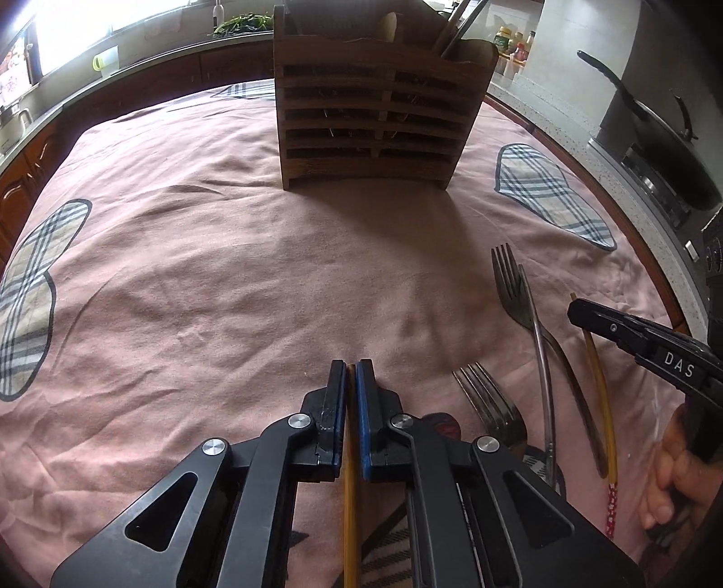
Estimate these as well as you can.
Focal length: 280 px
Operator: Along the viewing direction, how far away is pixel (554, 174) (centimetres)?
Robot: 27.3 centimetres.
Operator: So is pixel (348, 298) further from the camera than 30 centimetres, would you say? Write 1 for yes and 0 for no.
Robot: 0
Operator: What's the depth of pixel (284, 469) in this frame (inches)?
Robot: 2.4 inches.
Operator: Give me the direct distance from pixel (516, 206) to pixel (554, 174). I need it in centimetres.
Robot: 15.2 centimetres.
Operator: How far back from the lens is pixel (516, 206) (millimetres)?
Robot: 221 millimetres.
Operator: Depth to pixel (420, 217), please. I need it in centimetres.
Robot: 19.0 centimetres.
